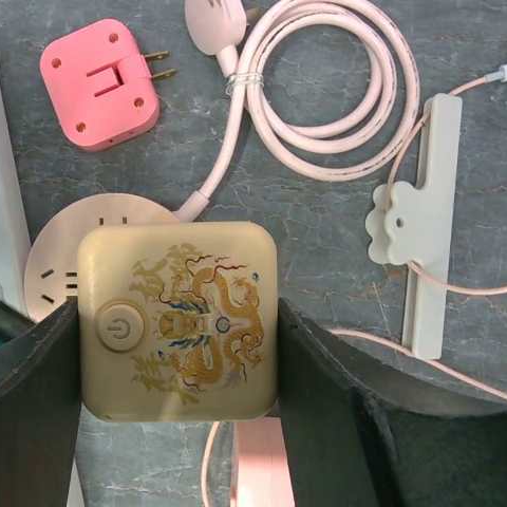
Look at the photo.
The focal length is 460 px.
1. If the photo were flipped vertically, which side would the pink plug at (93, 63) be on, right or left?
left
2. Someone sees this photo directly on a screen. Which half, right or left, should they look at to find the pink plug?
left
